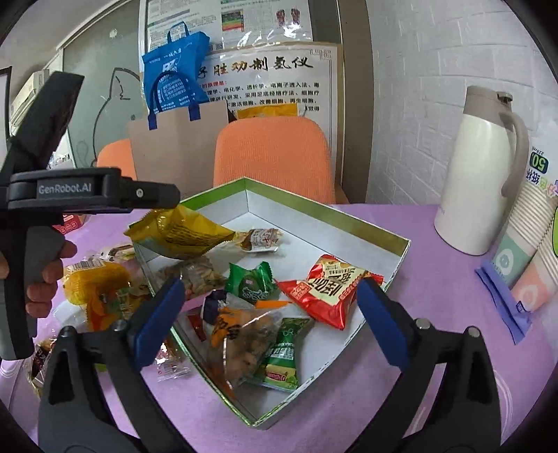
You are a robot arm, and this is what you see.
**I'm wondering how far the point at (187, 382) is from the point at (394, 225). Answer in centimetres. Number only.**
36.4

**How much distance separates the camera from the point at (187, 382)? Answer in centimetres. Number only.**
14.0

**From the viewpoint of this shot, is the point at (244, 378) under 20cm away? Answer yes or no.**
yes

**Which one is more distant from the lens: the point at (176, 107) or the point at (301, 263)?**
point at (176, 107)

